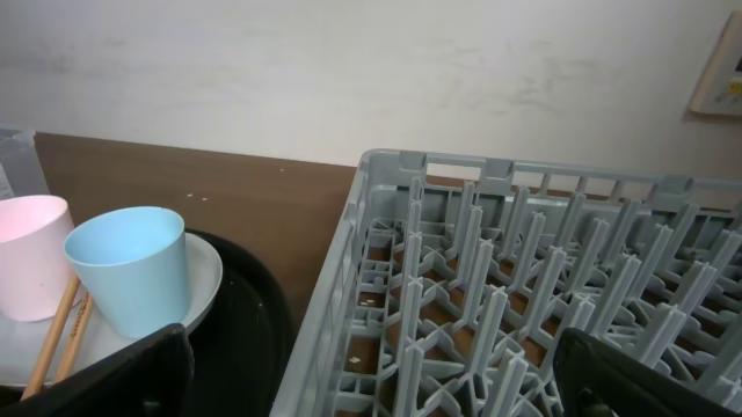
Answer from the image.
required lateral move for the blue cup: Left.
the blue cup along-axis offset from fingertips: 191 mm.
